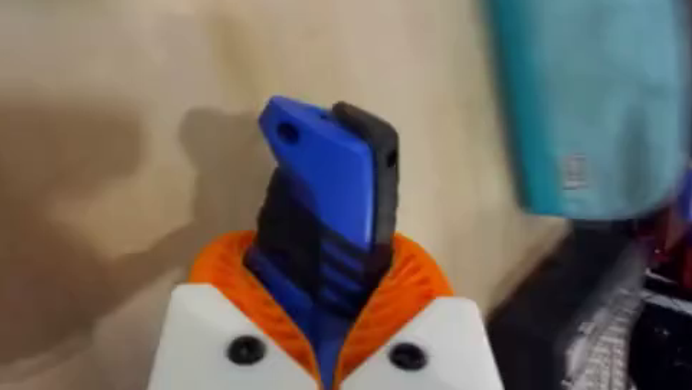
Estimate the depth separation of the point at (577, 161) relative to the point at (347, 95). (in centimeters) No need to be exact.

12 centimeters.

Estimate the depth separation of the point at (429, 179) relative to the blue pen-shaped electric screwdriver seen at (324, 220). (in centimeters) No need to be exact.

18 centimeters.

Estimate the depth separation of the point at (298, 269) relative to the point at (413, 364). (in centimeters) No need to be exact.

4 centimeters.

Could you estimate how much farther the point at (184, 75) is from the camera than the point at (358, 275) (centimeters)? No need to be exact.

4 centimeters.

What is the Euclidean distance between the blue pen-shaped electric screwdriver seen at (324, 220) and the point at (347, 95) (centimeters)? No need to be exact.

13 centimeters.

